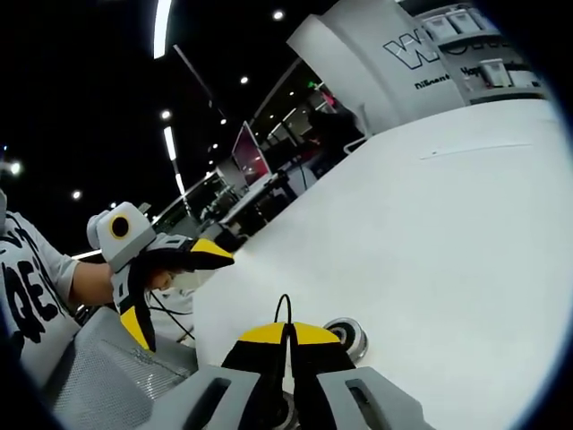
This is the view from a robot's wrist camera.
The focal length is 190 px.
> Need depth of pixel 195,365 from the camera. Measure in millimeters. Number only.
224
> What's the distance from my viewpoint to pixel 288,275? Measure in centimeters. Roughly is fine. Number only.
29
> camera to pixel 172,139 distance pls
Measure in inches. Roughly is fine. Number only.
93
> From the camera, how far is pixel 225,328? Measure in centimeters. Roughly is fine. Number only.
26
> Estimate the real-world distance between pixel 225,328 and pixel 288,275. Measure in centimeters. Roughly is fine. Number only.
14
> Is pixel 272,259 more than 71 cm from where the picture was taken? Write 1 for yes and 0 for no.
0
